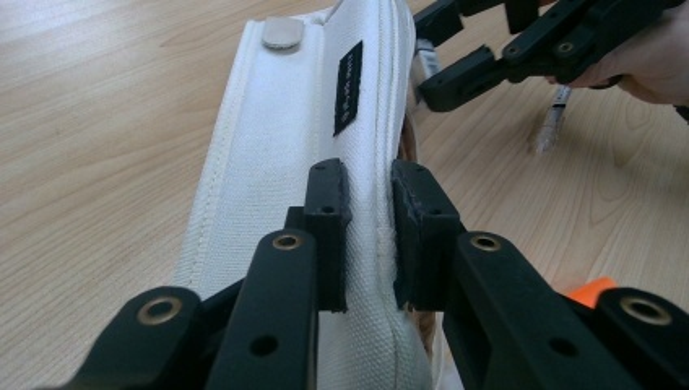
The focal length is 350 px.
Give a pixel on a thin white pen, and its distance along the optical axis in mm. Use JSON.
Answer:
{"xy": [554, 122], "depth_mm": 265}

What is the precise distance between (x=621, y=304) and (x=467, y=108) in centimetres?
22.6

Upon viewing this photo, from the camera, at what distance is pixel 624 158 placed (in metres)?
0.28

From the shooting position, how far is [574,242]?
0.22m

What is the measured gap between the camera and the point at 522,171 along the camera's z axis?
0.24m

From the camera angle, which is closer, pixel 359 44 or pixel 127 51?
pixel 359 44

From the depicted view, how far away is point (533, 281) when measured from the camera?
0.06 meters

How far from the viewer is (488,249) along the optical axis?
7.4cm

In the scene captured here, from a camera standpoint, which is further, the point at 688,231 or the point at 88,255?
the point at 688,231

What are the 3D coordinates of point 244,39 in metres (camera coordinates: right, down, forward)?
(-0.064, -0.101, 0.230)

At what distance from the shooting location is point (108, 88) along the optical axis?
206mm

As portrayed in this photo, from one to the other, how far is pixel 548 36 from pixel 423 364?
15.9cm

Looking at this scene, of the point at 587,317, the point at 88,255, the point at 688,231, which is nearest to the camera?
the point at 587,317

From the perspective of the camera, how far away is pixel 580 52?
0.515ft

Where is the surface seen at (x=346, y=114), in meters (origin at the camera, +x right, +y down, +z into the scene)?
(0.002, -0.032, 0.140)

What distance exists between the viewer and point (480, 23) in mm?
329

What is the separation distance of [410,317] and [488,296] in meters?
0.04

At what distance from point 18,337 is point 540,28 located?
0.864 feet
